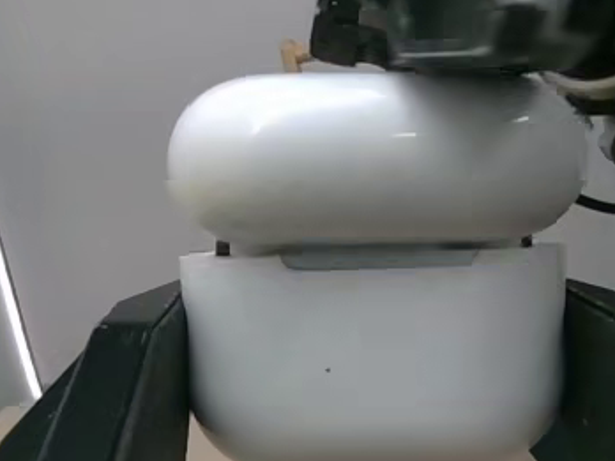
Q1. depth of the white case seen at <370, 354>
No need to be exact.
A1. It's about 0.08 metres away.

Q2. Give me the range from the camera to the spot at pixel <400, 235>. No need to be exact.
A2. Somewhere near 0.08 metres.

Q3. If I'm looking through this camera, how far away is the spot at pixel <191, 120>? No need to be exact.
A3. Somewhere near 0.08 metres.

Q4. For this image, determine the depth of the spot at pixel <403, 355>. No need to be exact.
A4. The depth is 0.08 metres.

Q5. what depth is the spot at pixel <522, 165> at
No need to be exact.
A5. It's roughly 0.08 metres from the lens.

